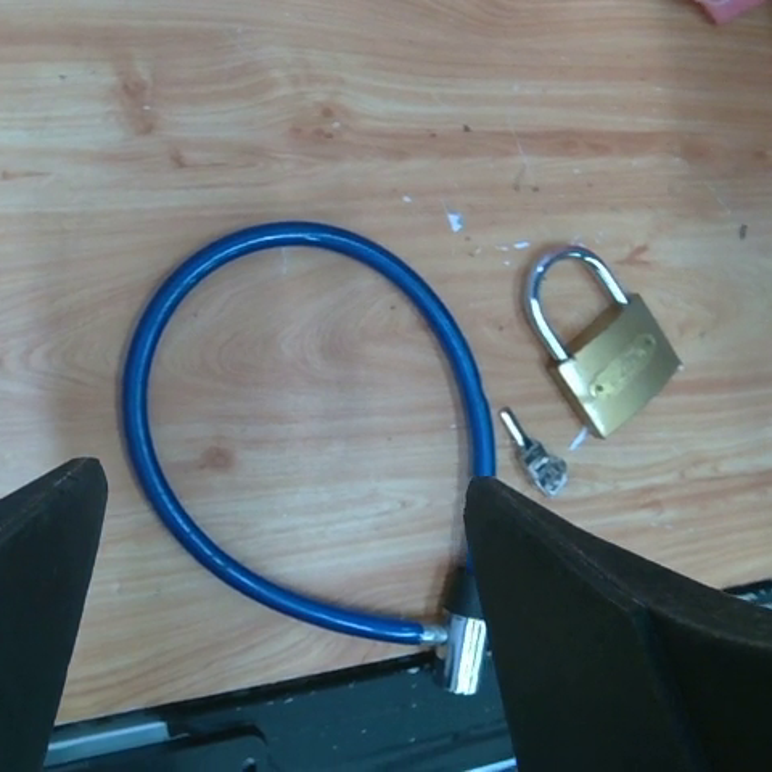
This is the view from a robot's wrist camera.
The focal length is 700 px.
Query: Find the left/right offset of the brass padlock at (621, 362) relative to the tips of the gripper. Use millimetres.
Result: right by 179 mm
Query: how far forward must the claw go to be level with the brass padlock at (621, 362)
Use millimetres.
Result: 174 mm
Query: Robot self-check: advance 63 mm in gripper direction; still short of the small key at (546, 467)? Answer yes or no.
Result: yes
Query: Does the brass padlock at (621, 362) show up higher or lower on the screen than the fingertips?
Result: higher
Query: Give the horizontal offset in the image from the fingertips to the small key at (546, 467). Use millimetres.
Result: right by 139 mm
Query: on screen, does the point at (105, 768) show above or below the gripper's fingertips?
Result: below
